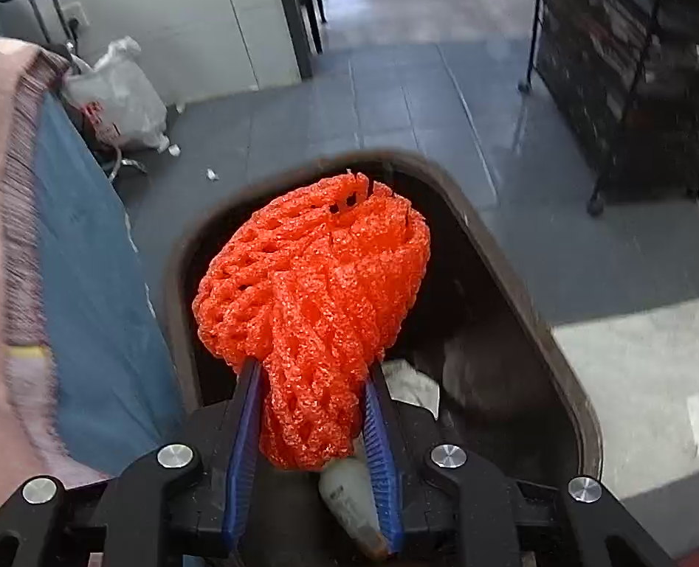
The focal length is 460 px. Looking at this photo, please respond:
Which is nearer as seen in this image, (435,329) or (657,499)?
(435,329)

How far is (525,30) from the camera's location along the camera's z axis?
156.5 cm

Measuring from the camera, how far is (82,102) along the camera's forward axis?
1.018 metres

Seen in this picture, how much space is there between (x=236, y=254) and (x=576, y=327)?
2.649ft

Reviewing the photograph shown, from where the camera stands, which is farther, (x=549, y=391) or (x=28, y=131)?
(x=28, y=131)

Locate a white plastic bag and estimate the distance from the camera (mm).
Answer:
[116,94], 1049 mm

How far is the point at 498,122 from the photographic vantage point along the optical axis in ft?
3.593

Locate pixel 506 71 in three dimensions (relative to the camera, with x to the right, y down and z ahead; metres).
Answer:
(0.490, -0.634, 1.217)

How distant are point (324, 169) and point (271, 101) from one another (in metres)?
1.062

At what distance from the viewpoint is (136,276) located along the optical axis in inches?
18.24

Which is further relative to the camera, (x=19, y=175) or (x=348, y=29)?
(x=348, y=29)

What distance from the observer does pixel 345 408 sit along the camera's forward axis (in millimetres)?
101

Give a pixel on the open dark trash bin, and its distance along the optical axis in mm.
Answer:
[569,374], 224 mm

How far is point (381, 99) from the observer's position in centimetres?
120.4

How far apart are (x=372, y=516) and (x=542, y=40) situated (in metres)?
1.165

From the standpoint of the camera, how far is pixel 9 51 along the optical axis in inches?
12.13

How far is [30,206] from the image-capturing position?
9.30 inches

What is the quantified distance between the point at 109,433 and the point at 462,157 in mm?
1000

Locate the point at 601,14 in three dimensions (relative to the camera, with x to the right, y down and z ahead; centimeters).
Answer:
(51.5, -52.3, 68.5)

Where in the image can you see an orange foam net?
[312, 293]
